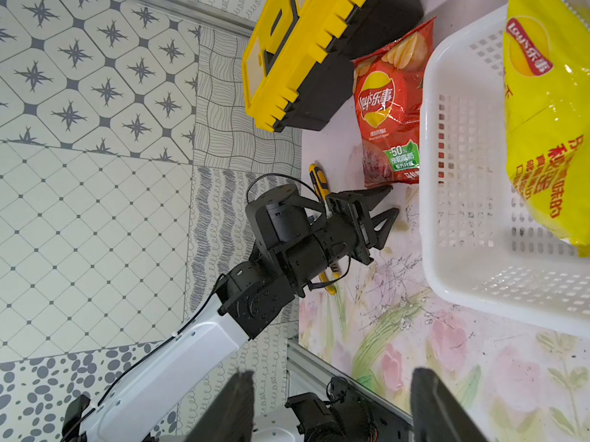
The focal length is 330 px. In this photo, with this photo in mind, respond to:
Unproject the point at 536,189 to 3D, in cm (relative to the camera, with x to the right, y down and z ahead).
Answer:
(15.6, -1.9, 19.4)

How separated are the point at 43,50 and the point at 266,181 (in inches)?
19.19

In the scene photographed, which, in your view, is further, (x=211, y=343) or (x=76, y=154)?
(x=76, y=154)

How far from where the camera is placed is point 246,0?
2.396 ft

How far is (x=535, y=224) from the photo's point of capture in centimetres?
34.1

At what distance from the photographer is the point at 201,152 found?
2.541ft

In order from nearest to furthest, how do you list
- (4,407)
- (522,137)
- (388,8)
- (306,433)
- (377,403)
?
(522,137), (388,8), (306,433), (377,403), (4,407)

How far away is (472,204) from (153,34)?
28.72 inches

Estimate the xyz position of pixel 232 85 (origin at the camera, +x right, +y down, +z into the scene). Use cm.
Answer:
(-15.0, -31.4, 81.2)

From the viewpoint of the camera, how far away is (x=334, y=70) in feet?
1.819

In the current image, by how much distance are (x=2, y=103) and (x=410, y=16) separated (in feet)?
2.332

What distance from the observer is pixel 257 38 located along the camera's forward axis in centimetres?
62.4

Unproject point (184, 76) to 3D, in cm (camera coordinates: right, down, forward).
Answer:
(-24.7, -31.1, 76.0)

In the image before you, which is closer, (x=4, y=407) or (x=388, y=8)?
(x=388, y=8)

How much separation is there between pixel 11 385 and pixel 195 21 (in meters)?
0.756

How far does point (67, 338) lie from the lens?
0.666 meters

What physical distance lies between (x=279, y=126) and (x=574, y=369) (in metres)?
0.574

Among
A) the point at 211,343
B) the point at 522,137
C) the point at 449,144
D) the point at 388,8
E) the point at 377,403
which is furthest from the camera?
the point at 377,403

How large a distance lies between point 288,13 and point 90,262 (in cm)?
56.5

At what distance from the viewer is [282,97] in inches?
23.42

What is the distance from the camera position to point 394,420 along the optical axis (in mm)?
523

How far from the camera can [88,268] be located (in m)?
0.679

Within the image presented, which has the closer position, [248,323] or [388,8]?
[248,323]
